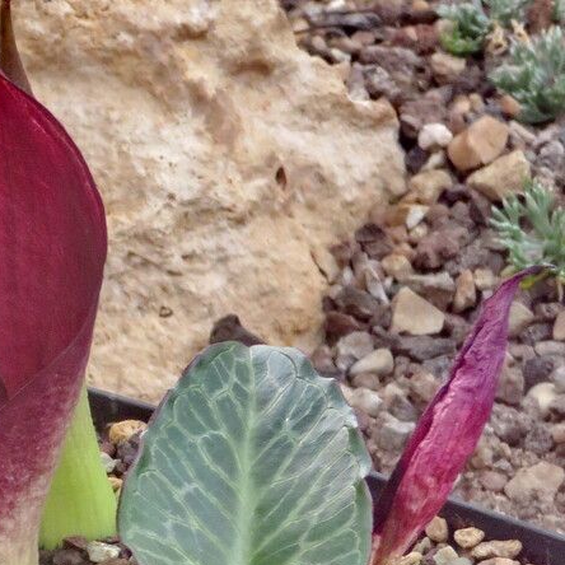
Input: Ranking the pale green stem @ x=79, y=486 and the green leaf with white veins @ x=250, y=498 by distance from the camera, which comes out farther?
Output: The pale green stem.
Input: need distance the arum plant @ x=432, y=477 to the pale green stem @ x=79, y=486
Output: 9.8 cm.
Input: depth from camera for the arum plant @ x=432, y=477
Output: 56.0 cm.
